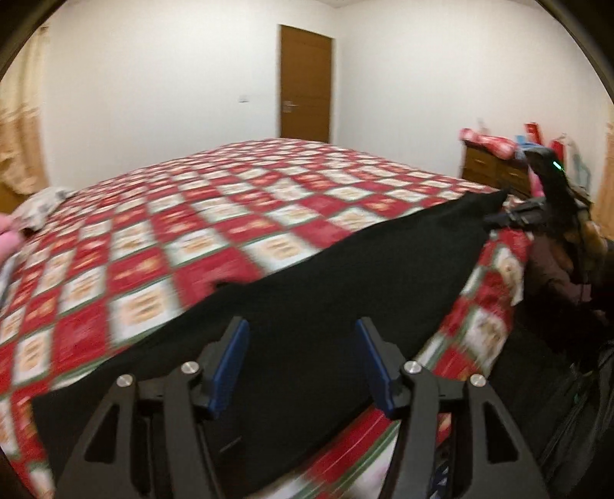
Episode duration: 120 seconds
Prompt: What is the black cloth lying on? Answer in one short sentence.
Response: The black cloth is lying on a bed with a red and white checked cover.

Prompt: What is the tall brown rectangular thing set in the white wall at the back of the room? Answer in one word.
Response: Door

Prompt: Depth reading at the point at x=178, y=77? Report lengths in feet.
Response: 4.6

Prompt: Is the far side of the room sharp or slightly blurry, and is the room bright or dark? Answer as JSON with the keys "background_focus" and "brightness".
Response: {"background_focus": "slightly blurry", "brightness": "bright"}

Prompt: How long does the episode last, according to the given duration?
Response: 120 seconds

